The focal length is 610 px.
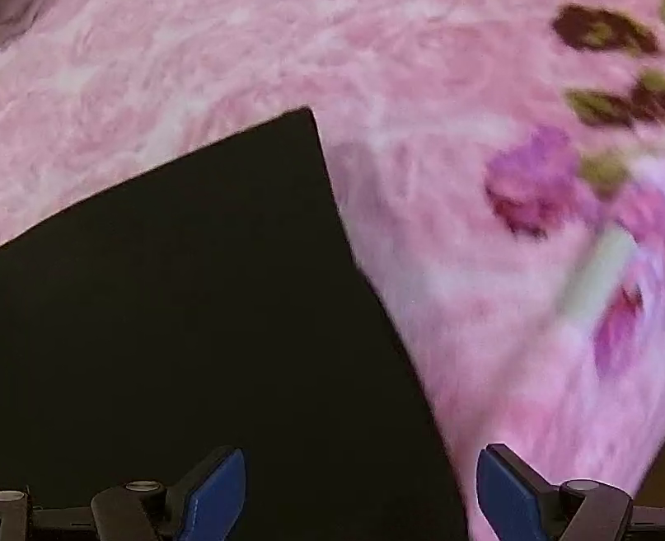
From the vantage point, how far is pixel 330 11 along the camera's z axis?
0.415m

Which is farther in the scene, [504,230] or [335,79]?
[335,79]

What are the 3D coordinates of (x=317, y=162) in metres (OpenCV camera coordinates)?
(-0.007, -0.049, 0.276)

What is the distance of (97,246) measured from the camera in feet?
0.981

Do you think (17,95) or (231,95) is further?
(17,95)

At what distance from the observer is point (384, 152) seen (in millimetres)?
324

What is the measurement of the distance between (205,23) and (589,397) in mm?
408

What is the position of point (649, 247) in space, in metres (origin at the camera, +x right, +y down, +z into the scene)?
(0.151, -0.013, 0.268)

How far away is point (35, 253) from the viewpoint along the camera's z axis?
31.4 centimetres

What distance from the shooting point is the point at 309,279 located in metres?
0.246

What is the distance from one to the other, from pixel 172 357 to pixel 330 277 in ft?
0.245

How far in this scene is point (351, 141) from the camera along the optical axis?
338 millimetres

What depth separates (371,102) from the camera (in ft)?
1.139

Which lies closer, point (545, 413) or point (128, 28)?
point (545, 413)

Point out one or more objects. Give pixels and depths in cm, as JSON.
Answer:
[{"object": "black cloth", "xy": [192, 365], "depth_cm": 24.7}, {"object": "pink blanket", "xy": [274, 11], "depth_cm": 44.6}]

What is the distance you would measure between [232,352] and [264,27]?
29.1 cm

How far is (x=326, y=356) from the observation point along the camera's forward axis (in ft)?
0.748
